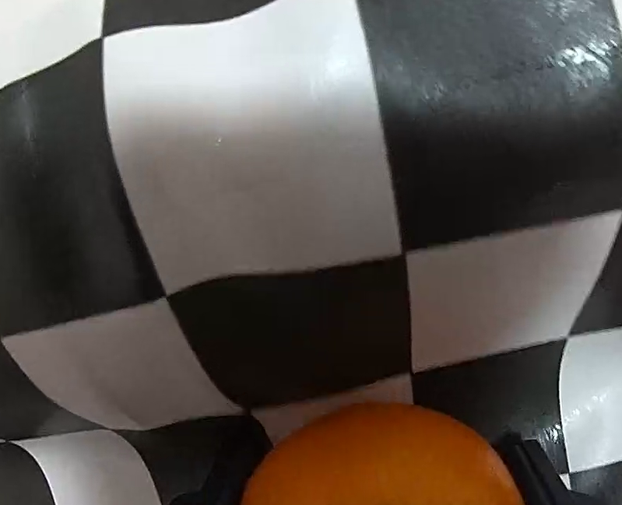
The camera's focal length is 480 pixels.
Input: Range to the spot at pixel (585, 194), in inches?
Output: 2.6 inches
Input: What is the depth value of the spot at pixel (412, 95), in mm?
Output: 61 millimetres
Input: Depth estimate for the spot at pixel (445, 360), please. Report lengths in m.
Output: 0.092 metres
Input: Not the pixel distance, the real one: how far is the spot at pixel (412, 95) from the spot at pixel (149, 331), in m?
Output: 0.061 metres
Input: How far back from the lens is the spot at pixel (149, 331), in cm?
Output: 8.4 centimetres
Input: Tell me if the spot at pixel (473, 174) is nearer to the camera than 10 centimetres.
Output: yes
